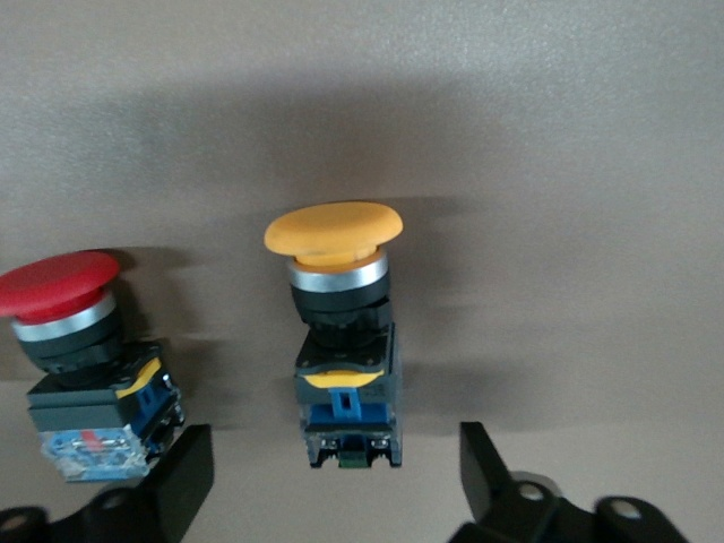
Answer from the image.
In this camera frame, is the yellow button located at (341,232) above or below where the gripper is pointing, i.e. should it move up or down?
up
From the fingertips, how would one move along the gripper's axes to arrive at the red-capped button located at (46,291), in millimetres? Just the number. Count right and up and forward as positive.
-87, 57, -23
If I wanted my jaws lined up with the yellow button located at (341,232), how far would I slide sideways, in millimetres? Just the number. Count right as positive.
4
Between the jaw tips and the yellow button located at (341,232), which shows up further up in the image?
the yellow button located at (341,232)
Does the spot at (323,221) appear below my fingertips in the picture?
no
